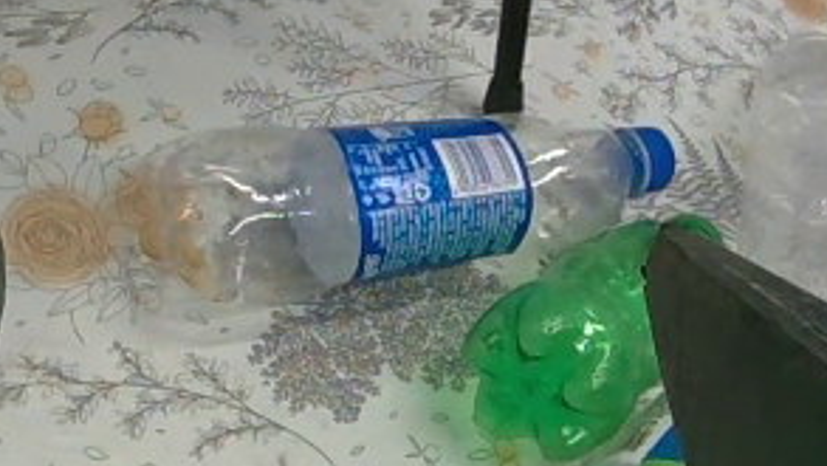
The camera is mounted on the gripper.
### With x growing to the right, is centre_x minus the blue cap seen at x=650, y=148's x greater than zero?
no

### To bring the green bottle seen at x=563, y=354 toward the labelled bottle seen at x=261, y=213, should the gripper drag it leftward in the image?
yes

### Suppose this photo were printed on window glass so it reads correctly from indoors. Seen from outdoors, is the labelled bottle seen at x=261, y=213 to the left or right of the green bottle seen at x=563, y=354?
right

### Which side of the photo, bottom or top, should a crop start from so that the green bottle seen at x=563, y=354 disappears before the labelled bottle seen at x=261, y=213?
bottom

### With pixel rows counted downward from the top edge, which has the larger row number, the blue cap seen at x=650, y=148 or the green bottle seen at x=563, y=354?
the green bottle

